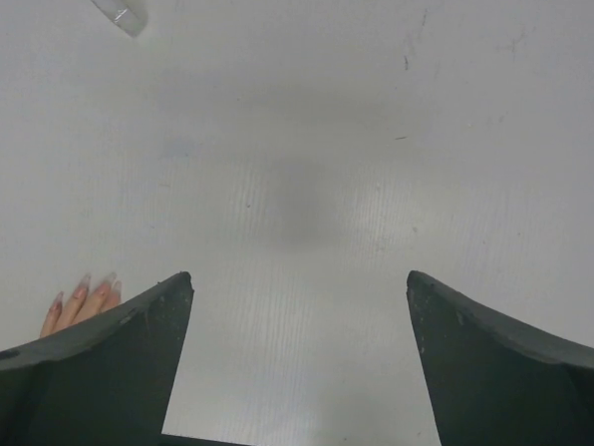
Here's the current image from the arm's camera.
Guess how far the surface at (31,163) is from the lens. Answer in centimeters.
The surface at (31,163) sits about 38.1 cm away.

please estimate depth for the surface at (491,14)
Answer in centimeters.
I'd say 35.9 cm.

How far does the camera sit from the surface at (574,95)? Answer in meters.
Looks like 0.367 m.

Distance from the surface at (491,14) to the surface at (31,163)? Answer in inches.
~18.1 in

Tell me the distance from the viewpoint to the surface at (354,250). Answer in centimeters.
It's about 38.8 cm away.

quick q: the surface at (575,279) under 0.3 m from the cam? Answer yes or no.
no

